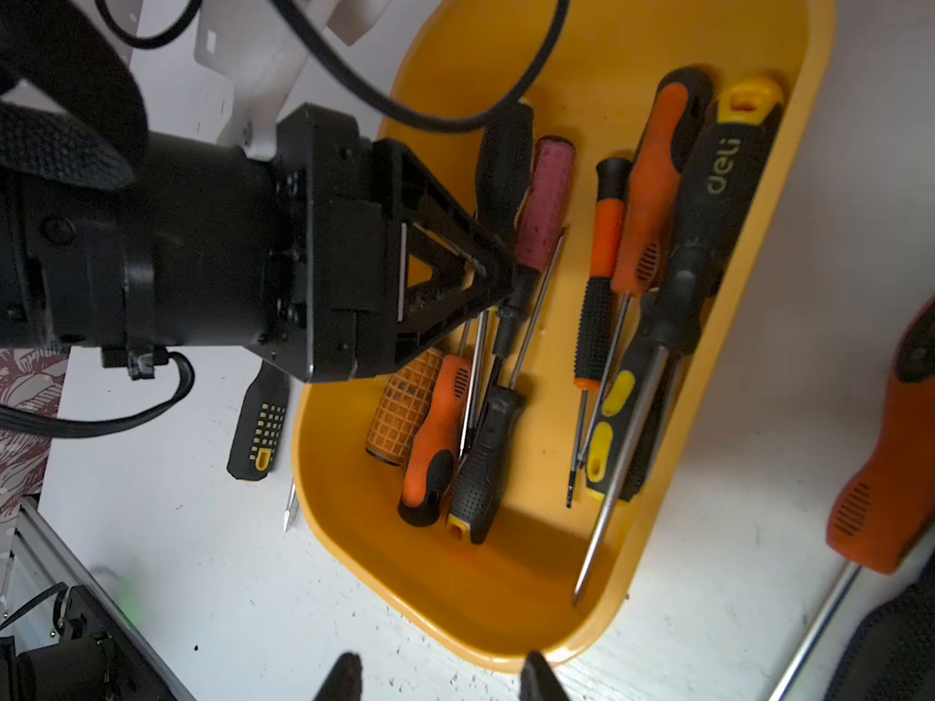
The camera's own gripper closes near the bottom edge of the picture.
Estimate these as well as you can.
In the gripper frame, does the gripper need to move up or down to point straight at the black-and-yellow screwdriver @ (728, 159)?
up
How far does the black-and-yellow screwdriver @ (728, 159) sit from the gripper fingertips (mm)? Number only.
171
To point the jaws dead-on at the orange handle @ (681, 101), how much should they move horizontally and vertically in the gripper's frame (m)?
0.098 right; 0.108 up
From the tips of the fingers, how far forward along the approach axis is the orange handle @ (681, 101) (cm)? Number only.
15.4
